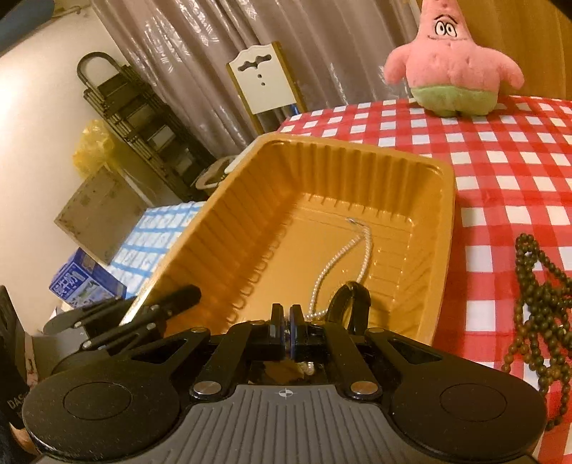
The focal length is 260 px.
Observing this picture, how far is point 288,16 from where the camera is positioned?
0.96 meters

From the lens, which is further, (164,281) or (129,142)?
(129,142)

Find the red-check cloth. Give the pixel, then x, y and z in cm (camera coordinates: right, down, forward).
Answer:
(501, 171), at (25.8, -9.0, 23.5)

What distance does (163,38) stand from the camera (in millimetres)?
1202

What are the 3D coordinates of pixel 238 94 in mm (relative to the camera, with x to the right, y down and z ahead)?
(-278, -900, 1379)

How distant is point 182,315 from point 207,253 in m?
0.06

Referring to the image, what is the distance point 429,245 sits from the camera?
0.18m

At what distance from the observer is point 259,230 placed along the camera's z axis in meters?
0.29

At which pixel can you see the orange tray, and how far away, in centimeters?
(229, 200), 25.5 centimeters

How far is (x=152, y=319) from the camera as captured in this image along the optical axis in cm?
17.5

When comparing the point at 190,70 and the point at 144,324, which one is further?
the point at 190,70

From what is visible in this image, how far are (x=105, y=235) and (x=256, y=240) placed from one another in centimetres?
129.0

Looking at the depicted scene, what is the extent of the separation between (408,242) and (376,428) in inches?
9.05

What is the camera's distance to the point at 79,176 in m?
1.36

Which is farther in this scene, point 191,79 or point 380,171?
point 191,79

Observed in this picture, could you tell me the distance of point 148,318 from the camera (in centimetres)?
17.3

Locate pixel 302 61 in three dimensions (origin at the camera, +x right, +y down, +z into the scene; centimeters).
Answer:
(8.6, -97.5, 116.3)

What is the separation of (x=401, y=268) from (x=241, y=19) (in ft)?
4.83

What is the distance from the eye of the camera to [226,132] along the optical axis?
1.77 meters
